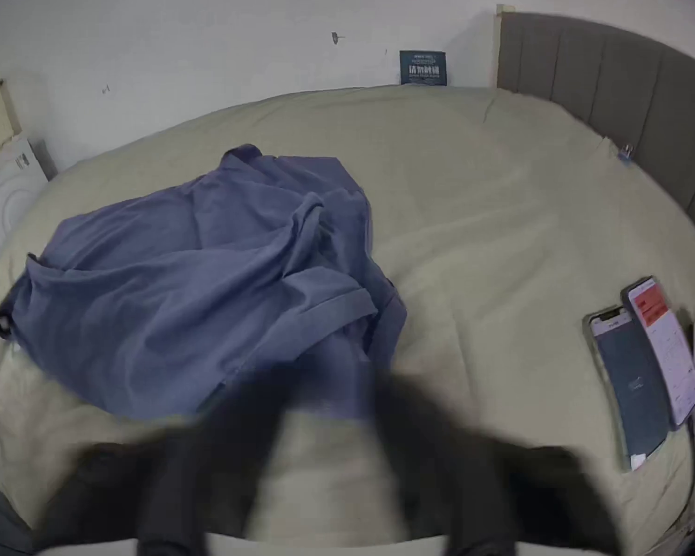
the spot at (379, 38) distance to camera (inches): 25.1
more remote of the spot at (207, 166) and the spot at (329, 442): spot at (207, 166)
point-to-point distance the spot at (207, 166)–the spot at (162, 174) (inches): 4.5
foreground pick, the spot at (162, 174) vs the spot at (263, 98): spot at (162, 174)
